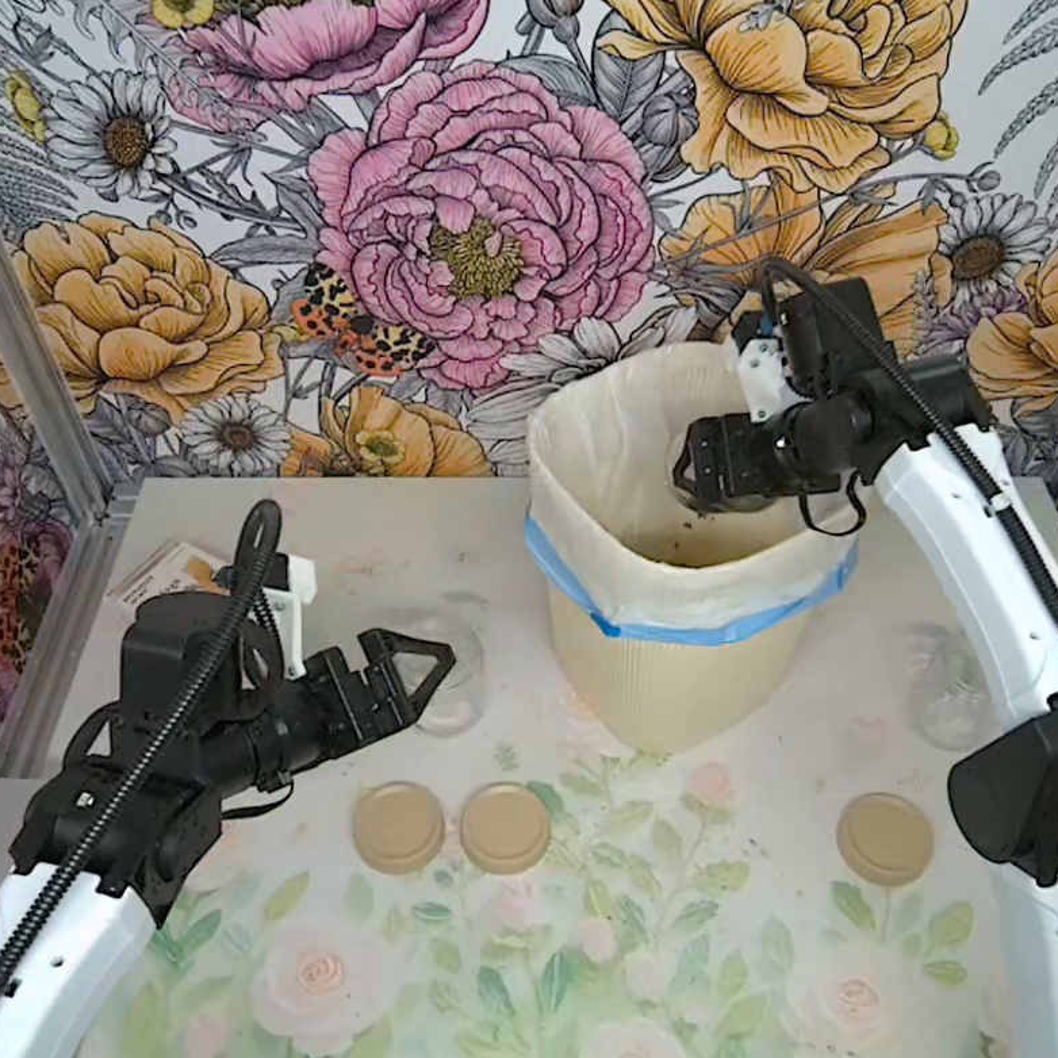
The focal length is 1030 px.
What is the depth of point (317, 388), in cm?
116.6
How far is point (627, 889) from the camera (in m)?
0.921
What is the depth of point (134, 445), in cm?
123.3
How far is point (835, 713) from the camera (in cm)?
104.9
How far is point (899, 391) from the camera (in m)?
0.631
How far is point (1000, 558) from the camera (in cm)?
58.8
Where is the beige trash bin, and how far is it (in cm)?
(664, 704), 103.7 cm
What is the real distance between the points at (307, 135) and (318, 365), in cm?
26.4
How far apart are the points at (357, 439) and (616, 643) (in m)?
0.540
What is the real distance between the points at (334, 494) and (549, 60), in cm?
56.8
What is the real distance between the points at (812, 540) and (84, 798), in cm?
53.6
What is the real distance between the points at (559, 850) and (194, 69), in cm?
76.5
